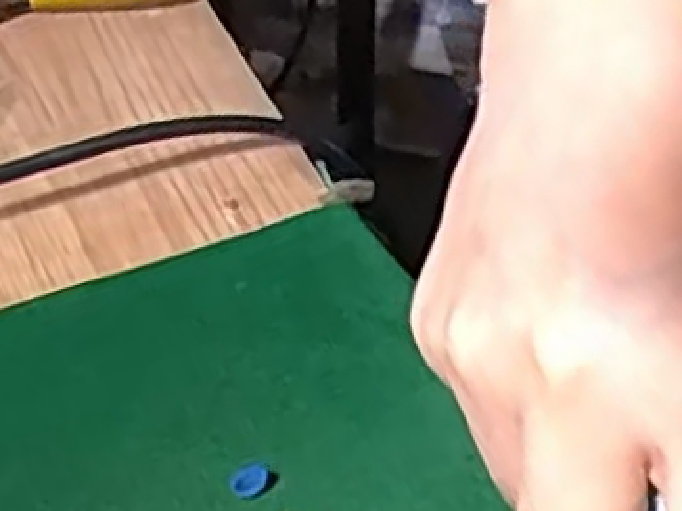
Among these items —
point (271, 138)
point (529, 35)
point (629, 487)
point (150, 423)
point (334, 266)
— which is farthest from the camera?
point (271, 138)

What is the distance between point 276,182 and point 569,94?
0.13 meters

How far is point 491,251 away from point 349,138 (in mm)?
1266

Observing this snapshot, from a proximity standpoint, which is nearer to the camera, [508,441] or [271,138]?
[508,441]

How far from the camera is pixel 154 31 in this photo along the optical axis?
382 mm

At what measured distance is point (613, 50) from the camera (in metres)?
0.21

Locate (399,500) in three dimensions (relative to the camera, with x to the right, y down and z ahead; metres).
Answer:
(0.012, 0.051, 0.259)

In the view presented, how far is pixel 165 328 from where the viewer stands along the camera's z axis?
29.1cm

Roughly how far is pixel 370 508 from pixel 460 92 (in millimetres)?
1266

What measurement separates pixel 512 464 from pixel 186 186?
0.498ft

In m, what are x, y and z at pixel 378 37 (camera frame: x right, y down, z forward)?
(0.043, -0.253, 1.425)

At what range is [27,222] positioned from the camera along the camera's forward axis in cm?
32.2

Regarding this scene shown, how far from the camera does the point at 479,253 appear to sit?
205mm

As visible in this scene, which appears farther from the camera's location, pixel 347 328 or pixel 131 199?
pixel 131 199

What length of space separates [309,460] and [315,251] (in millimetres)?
63

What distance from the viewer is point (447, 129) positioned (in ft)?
4.95

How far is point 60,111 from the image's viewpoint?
13.94 inches

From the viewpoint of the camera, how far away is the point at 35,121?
1.150 ft

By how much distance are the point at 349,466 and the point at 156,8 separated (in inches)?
7.28

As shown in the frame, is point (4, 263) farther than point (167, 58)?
No

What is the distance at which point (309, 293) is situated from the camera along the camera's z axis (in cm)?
29.9

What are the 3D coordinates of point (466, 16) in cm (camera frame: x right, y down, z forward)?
(14.8, -28.3, 145.6)

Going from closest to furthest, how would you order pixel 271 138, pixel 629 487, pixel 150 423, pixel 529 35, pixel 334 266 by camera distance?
pixel 629 487 → pixel 529 35 → pixel 150 423 → pixel 334 266 → pixel 271 138
